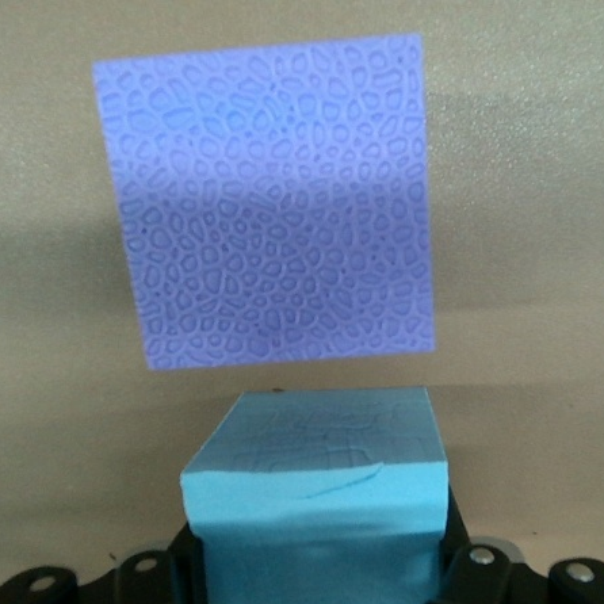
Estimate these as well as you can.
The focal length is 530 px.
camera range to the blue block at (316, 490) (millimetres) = 119
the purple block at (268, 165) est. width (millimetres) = 57
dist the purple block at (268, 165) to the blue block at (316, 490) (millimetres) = 71
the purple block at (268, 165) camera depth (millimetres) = 95
